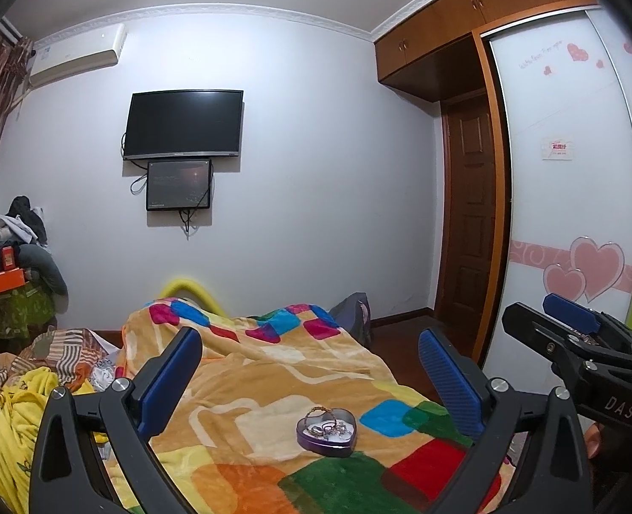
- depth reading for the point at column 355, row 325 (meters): 1.6
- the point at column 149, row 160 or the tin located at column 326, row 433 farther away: point at column 149, row 160
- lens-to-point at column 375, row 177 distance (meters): 1.9
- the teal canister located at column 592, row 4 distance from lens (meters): Not in view
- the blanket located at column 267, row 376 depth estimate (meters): 0.5
